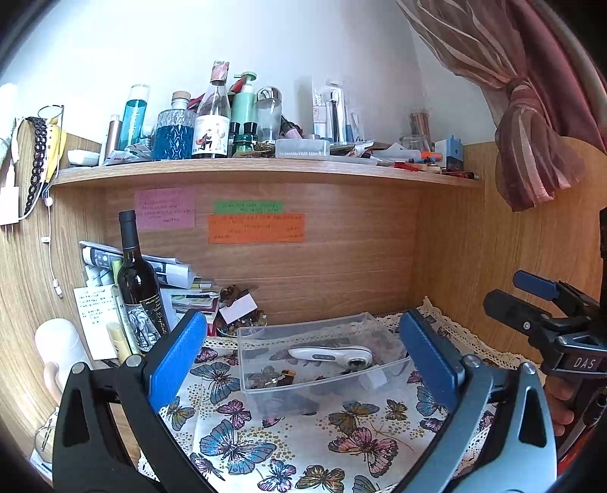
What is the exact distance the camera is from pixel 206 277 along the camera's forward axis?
1.573 feet

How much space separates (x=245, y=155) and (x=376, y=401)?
39.9cm

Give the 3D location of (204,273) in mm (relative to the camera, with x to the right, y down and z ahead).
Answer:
(-217, 63, 477)

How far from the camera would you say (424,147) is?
440mm

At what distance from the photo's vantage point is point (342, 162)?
0.920ft

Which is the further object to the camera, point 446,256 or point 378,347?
point 446,256

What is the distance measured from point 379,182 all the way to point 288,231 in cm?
21.6

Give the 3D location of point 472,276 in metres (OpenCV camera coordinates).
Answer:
(0.356, 0.066, 0.396)

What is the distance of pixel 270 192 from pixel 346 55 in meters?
0.430

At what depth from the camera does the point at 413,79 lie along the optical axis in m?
0.509

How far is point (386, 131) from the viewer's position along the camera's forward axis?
0.523 meters

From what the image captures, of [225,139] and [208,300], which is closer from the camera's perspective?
[225,139]

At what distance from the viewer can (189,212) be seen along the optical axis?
442mm

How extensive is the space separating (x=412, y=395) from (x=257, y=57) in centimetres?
76.0

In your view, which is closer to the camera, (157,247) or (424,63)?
(157,247)

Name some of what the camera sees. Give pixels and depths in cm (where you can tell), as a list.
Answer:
- butterfly cloth (288, 448)
- white mug (61, 349)
- clear plastic bin (266, 393)
- white handheld thermometer (328, 354): 38.1 cm
- dark wine bottle (137, 281): 27.3 cm

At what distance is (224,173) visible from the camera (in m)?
0.279

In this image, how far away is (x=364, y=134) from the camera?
51.1cm
